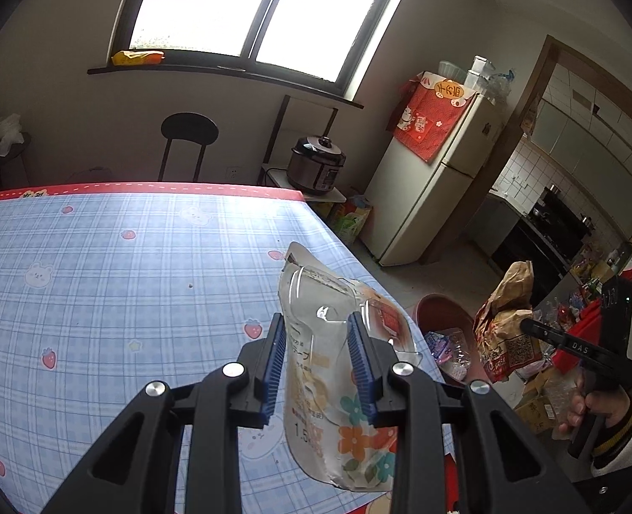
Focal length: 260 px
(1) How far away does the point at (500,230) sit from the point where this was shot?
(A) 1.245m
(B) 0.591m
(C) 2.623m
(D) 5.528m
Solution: (C)
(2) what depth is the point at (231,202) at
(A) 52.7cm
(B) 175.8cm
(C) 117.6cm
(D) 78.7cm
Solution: (A)
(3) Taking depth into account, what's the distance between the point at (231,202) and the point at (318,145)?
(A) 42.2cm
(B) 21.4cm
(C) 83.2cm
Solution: (C)
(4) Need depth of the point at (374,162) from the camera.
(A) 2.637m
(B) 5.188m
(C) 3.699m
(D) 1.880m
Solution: (D)
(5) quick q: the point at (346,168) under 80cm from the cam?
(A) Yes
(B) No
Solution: (B)
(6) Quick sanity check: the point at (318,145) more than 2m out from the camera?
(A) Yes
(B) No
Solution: (B)
